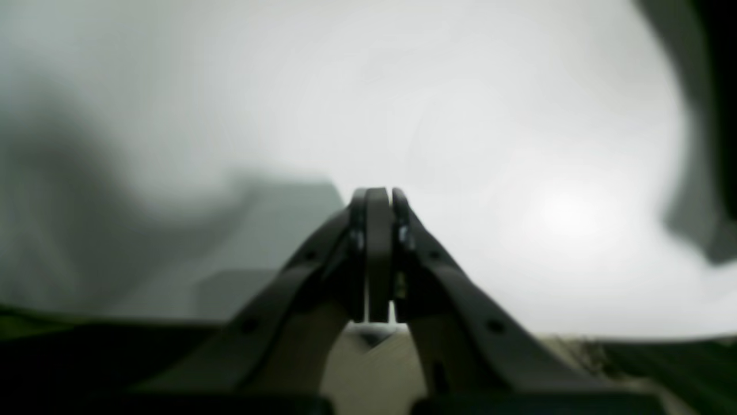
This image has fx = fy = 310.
Identify the one closer to the camera: point x=275, y=329 or point x=478, y=188. Closer: point x=275, y=329
What's the distance to point x=102, y=17 from the camera position (centimeters)? Close to 14.6 cm.
I'd like the distance from the camera to point x=717, y=180. In centimeters, please. Approximately 13.3 cm.
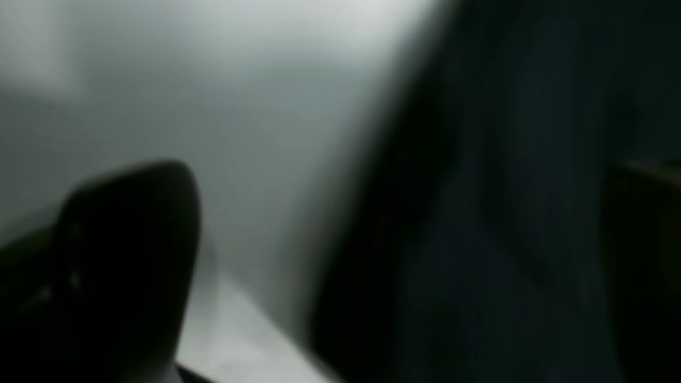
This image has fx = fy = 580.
What's the distance to point x=343, y=96 from the camera position (centimeters)? Close to 16.6 cm.
I'd like the distance from the camera to point x=40, y=33. In centimeters, please. Approximately 16.2 cm.
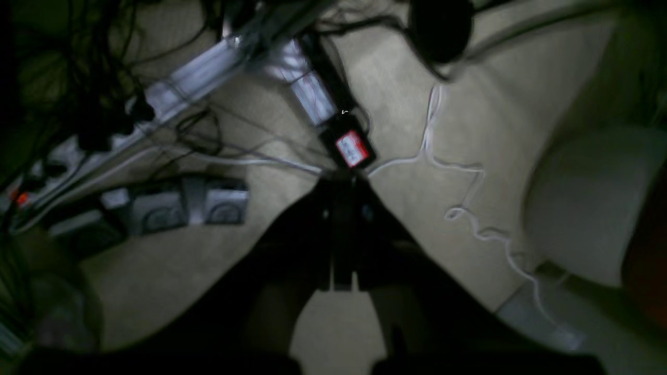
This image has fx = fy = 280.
What's the distance to point x=281, y=133 from the camera position (centimeters)? Close to 61.7 cm.
I'd like the distance from the camera to point x=196, y=285. In centimeters, please. Approximately 64.7 cm.
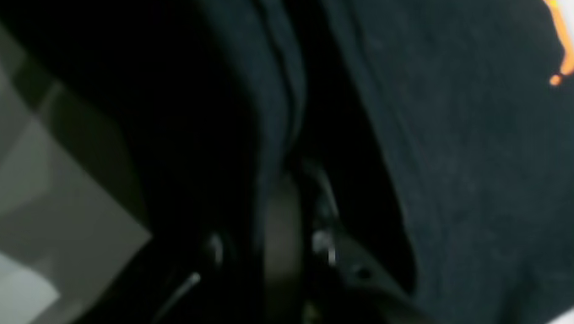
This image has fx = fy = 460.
What's the distance to point x=14, y=183 from the camera position (centimeters)? Close to 9.9 cm.
I'd like the distance from the camera to point x=44, y=152. In centimeters, please. Approximately 10.4 cm.
